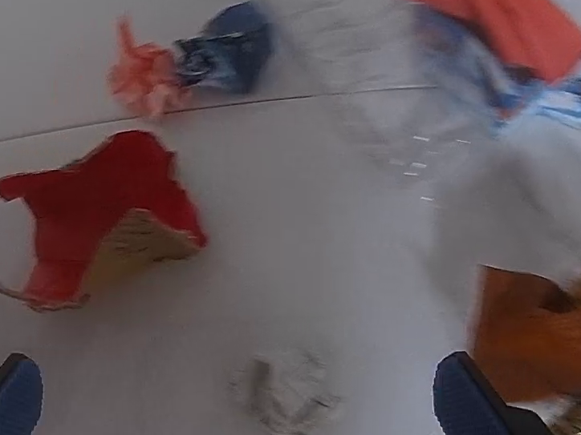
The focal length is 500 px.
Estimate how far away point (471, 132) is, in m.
0.212
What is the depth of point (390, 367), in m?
0.191
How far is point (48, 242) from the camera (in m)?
0.220
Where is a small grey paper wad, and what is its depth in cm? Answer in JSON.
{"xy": [286, 392], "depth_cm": 19.6}
